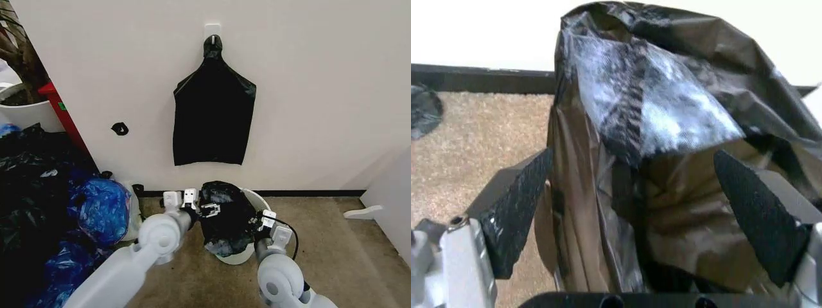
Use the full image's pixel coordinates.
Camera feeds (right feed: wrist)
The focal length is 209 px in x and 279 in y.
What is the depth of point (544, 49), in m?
0.382
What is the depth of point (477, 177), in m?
0.369
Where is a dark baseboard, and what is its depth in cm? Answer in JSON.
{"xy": [482, 78], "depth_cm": 39.1}
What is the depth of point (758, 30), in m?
0.462
